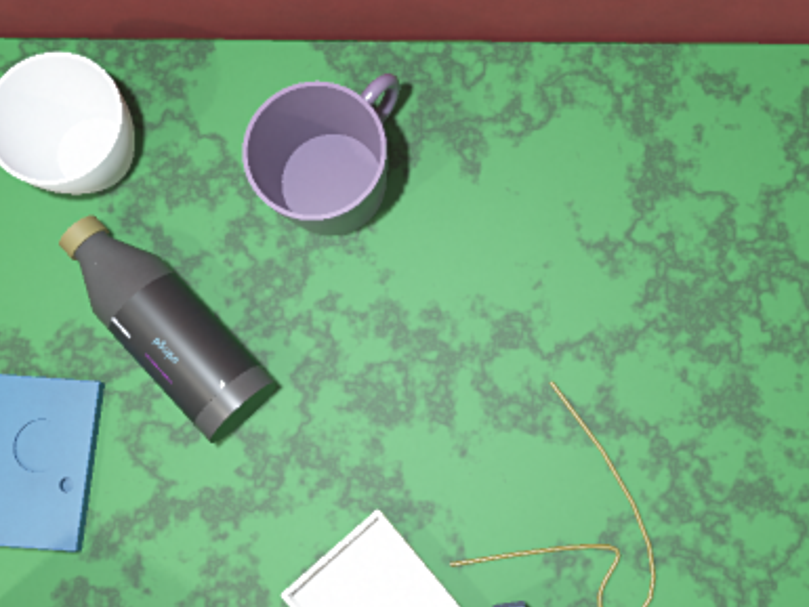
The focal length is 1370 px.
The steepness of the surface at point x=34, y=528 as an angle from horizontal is 0 deg.
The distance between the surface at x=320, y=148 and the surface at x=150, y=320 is 16.8cm.
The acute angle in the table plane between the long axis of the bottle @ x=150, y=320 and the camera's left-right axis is 47 deg.
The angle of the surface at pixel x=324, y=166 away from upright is 90 deg.
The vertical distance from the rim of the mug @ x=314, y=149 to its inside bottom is 8.7cm.
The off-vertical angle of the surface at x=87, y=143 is 90 deg.
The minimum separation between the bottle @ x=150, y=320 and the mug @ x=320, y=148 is 7.7cm.
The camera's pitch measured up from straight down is 10 deg.
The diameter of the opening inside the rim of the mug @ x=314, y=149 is 8.4cm.
